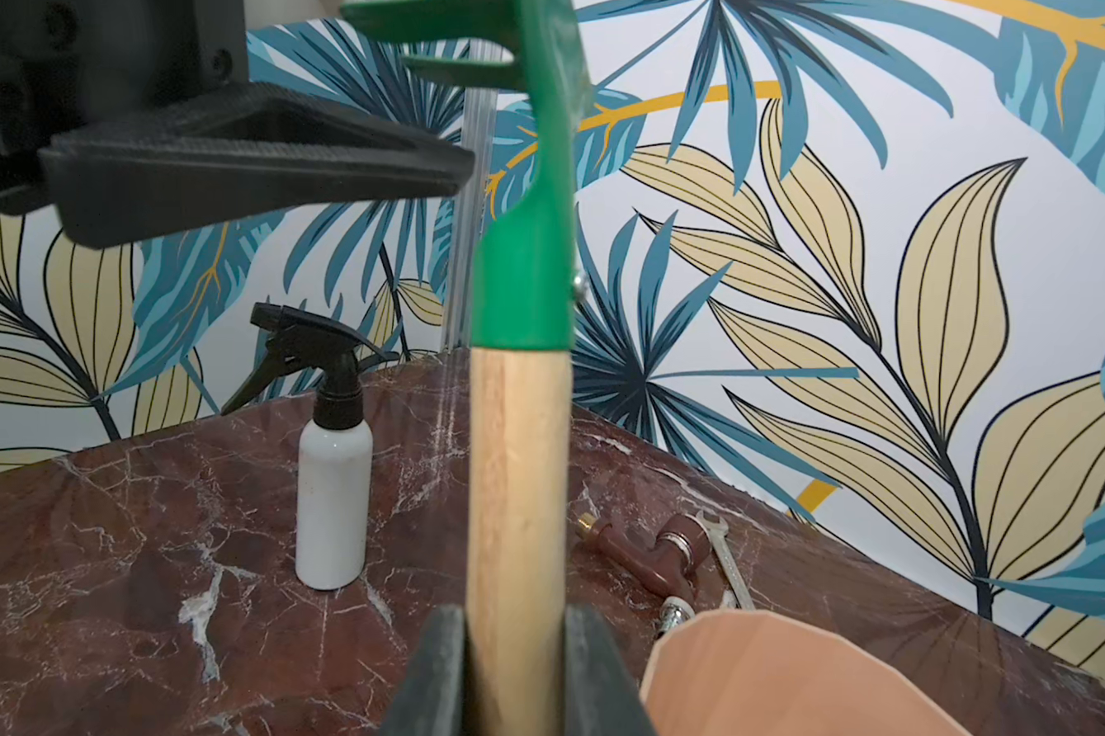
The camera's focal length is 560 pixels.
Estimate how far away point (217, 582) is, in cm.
38.0
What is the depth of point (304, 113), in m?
0.14
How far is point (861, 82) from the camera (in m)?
0.50
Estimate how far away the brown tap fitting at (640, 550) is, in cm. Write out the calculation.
True size ≈ 9.5 cm
Opposite edges: (583, 540), (702, 561)
Size in the image = √((702 - 583)² + (561 - 540)²) = 121 px
Depth = focal length · true size / size in the image = 560 · 9.5 / 121 = 44.0 cm
